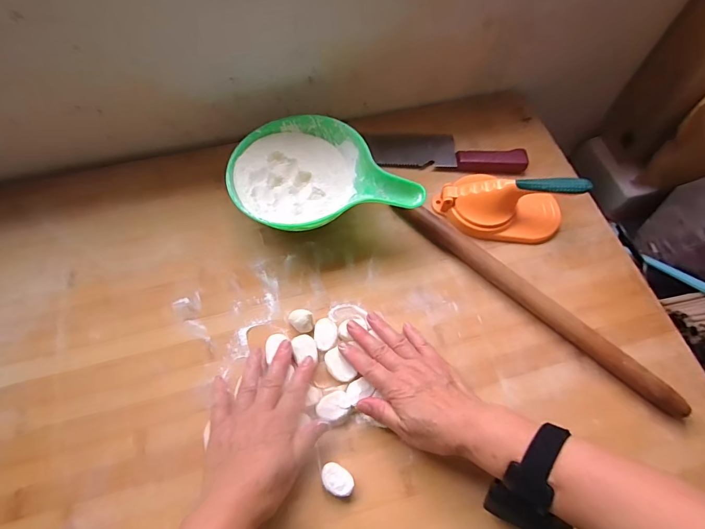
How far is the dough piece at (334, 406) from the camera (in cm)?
41.6
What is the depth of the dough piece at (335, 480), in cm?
38.9
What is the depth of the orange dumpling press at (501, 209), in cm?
50.7
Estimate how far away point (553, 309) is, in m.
0.46
